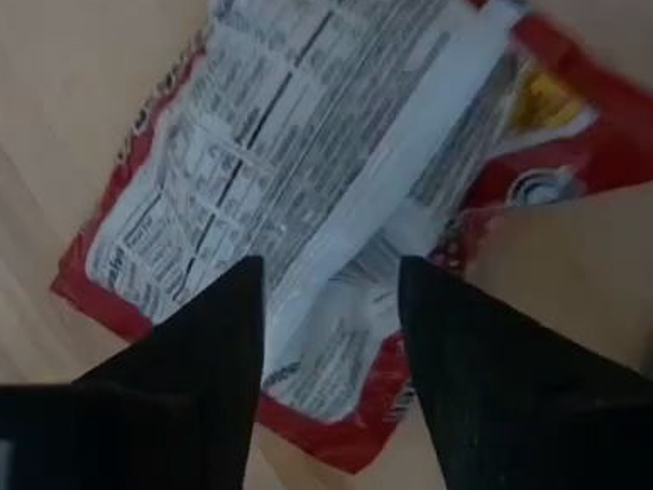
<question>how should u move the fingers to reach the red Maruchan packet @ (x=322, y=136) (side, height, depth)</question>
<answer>That's 0.3 centimetres to the left, 2.6 centimetres up and 2.0 centimetres forward.</answer>
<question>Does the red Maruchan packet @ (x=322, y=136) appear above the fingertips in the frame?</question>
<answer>Yes.</answer>
